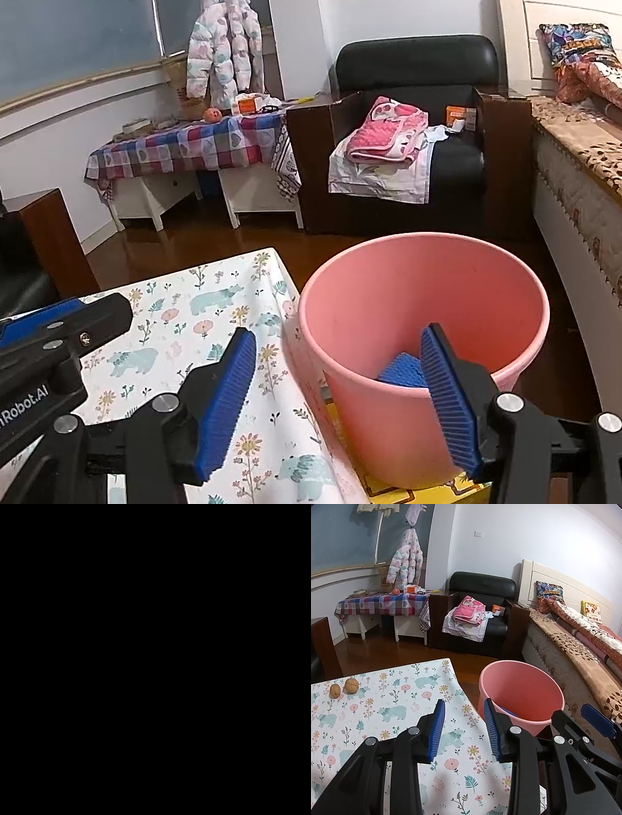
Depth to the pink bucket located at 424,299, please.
~0.411 m

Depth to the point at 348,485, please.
~0.233 m

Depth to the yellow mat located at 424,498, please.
~0.330 m

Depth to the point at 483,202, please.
~1.183 m

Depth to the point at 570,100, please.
~1.087 m

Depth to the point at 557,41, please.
~1.134 m

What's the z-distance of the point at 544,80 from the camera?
~1.304 m

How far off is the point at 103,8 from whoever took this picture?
~1.579 m

